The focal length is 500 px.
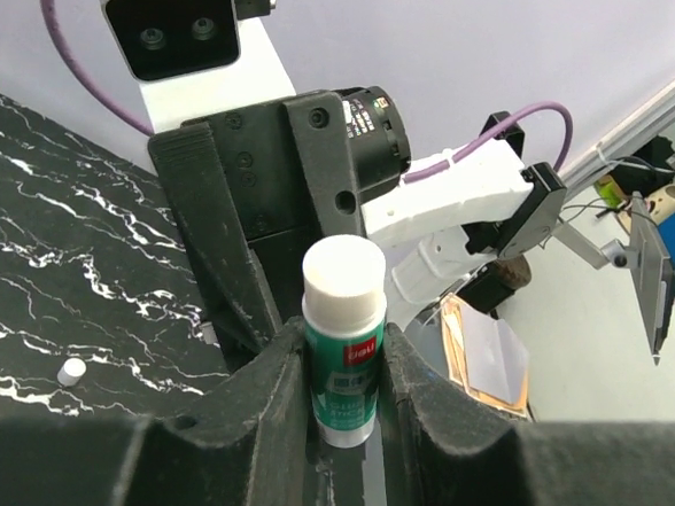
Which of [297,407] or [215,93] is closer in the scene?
[297,407]

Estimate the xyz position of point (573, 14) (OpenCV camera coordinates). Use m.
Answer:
(0.325, -0.328, 0.676)

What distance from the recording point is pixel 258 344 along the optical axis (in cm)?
16.9

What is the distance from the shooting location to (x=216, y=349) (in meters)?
0.639

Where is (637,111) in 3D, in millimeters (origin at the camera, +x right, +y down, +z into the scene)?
(475, -223, 770)

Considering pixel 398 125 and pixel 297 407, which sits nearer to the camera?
pixel 297 407

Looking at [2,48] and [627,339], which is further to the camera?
[627,339]

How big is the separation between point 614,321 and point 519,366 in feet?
4.926

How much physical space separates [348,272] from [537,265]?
2762mm

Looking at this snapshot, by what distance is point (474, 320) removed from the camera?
1109 millimetres

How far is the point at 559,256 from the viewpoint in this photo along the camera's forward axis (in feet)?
8.494

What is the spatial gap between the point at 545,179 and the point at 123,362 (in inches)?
18.41

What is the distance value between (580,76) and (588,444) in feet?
2.736

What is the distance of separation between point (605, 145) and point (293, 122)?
776 millimetres

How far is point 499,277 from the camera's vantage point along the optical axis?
1.892 metres

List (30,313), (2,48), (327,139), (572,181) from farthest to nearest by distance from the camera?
(572,181) > (2,48) > (30,313) > (327,139)

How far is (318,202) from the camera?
0.596 ft

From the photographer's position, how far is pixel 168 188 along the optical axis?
174mm

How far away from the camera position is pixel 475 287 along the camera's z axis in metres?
1.982

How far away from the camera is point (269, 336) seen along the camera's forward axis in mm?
165

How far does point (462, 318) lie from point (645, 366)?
1504mm

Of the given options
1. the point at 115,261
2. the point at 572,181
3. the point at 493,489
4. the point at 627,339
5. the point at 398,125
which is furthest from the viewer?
the point at 627,339

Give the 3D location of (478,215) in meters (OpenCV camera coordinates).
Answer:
(0.119, -0.032, 0.417)
